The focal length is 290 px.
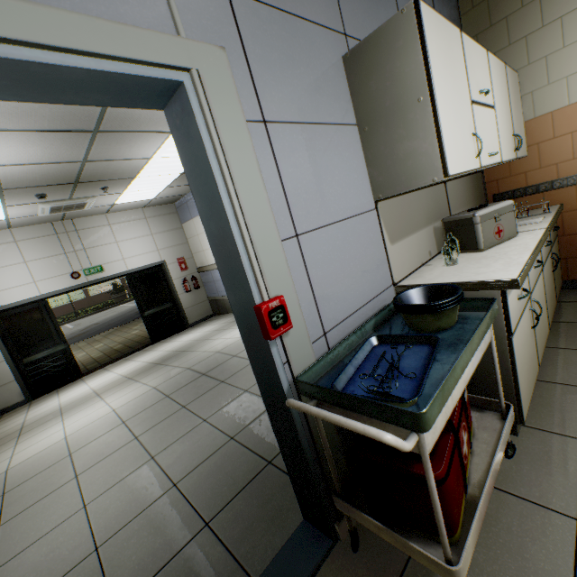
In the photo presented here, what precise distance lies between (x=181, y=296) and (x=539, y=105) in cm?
891

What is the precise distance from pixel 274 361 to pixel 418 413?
1.88ft

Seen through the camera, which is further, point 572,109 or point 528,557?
point 572,109

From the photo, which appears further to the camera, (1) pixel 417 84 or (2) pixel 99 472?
(2) pixel 99 472

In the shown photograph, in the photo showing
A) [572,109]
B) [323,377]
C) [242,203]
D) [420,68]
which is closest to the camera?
[242,203]

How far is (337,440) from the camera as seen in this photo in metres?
1.40

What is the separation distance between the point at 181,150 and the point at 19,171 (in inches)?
178

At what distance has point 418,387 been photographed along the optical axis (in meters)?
1.02

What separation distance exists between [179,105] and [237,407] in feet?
8.31

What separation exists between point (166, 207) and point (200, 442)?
8.20 metres

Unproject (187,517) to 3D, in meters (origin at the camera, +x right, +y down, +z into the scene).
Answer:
(-0.62, 1.41, 1.77)

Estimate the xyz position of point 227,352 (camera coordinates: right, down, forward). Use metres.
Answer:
(-0.91, 0.97, 4.33)

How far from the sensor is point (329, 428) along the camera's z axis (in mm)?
1362

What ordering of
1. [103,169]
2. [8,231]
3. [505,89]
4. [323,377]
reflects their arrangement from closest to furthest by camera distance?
1. [323,377]
2. [505,89]
3. [103,169]
4. [8,231]

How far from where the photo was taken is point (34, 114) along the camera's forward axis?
2.89 meters

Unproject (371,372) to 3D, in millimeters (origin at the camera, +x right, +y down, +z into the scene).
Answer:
(340, 344, 1178)

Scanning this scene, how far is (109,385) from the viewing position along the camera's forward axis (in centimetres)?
512

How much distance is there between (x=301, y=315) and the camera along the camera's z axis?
1.27 meters

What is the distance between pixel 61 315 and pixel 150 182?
3411 centimetres

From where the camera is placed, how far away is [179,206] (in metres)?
9.01

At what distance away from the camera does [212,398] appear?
311 cm

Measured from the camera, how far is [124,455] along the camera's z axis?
2.57 meters

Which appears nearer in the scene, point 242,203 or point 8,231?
point 242,203
